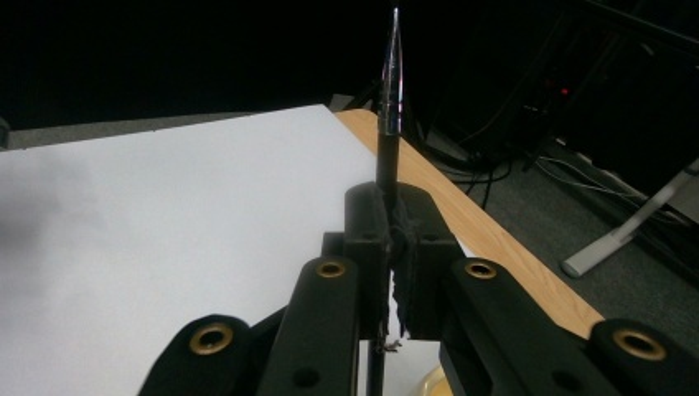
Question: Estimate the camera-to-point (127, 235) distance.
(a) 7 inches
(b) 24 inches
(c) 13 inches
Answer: (c) 13 inches

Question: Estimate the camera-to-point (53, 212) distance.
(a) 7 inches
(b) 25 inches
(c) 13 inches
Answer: (c) 13 inches

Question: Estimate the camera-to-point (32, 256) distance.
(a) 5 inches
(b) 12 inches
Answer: (b) 12 inches

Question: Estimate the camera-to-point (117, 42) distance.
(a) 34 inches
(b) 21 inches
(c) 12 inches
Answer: (a) 34 inches

